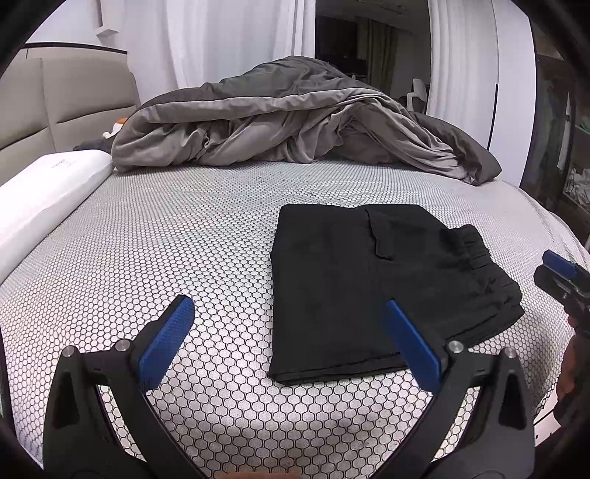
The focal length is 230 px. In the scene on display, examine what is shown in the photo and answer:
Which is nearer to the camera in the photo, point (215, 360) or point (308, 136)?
point (215, 360)

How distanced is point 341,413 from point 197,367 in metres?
0.15

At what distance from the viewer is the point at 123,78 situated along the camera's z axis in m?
0.92

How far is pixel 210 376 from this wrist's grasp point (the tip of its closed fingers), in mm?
145

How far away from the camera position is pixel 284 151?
75.3 centimetres

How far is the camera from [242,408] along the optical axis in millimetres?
164

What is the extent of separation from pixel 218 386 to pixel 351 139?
840 millimetres

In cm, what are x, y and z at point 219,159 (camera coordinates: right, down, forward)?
(-23.8, -25.6, 73.3)

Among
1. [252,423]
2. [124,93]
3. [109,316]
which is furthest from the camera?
[124,93]

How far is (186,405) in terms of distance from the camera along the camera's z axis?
15.5cm

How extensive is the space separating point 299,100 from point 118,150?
2.272 ft

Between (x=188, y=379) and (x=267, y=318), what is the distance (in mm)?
121

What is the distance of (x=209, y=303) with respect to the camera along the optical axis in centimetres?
27.5

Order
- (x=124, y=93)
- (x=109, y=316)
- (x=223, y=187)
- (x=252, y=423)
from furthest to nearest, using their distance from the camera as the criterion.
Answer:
(x=124, y=93) → (x=223, y=187) → (x=109, y=316) → (x=252, y=423)

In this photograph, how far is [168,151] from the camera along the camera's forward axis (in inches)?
28.16

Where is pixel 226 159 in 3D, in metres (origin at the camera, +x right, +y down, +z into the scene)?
(-0.212, -0.254, 0.732)

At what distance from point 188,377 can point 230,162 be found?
686 mm

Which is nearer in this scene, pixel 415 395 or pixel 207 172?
pixel 415 395

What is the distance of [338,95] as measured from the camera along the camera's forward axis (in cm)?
63.7

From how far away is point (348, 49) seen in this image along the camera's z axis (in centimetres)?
284.2

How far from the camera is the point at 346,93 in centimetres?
63.6

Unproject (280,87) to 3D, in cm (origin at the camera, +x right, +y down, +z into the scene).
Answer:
(-2.7, -47.9, 64.1)

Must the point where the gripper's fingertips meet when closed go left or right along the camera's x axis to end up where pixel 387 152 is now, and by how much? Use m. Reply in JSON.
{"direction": "right", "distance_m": 0.383}

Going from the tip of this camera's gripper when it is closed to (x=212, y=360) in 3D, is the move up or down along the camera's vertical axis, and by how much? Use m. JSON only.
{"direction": "down", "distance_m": 0.098}

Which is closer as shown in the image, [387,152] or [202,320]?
[202,320]

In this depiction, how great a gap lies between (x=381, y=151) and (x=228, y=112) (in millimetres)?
578

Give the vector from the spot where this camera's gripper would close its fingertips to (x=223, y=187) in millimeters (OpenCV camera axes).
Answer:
(-183, -166, 486)
